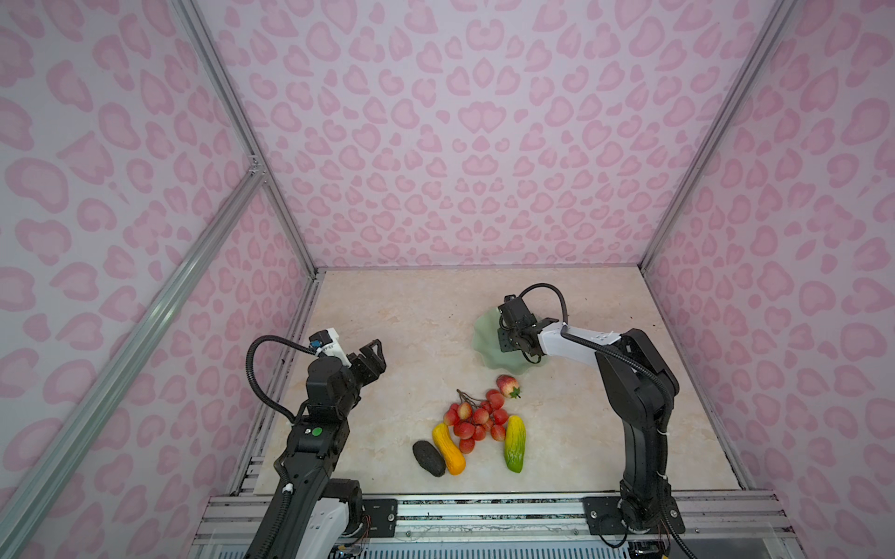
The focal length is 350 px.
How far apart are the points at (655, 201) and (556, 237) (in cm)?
31.0
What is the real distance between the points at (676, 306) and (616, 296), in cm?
18.1
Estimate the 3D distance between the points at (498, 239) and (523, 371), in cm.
47.9
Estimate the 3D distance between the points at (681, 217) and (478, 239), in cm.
63.0
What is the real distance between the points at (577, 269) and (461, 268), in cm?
41.3
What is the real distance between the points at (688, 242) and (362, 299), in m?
1.039
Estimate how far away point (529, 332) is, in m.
0.750
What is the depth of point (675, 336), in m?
1.100
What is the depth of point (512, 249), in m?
1.218
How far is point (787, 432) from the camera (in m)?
0.751
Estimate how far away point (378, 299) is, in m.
1.156
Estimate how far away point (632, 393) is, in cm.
52.8
